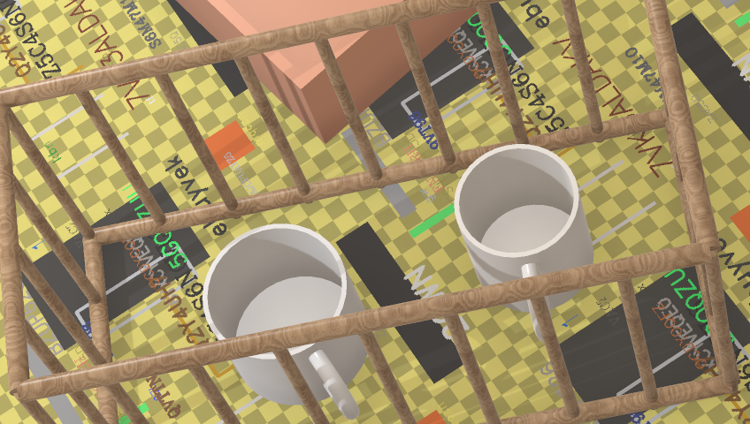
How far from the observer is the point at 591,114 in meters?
1.530

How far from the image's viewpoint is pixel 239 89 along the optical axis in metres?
1.629

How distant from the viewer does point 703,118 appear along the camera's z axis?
5.111 ft

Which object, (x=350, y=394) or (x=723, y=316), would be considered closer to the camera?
(x=723, y=316)

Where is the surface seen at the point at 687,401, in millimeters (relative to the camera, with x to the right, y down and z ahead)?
(184, 112, 1472)

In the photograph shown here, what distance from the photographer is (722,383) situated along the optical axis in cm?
146.7

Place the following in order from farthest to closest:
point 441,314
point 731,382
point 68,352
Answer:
point 68,352 → point 731,382 → point 441,314

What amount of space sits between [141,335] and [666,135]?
35.0 cm

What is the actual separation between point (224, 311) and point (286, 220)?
0.293 feet

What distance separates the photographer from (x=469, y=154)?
156.2cm

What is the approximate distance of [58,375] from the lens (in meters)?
1.337

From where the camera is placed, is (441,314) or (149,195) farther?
(149,195)

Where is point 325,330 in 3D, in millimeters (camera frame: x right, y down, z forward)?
(-26, 63, 1320)

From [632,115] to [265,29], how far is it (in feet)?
0.834

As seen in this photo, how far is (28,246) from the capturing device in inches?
63.30

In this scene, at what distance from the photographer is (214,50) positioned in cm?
140.6

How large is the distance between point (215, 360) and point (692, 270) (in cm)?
33.7
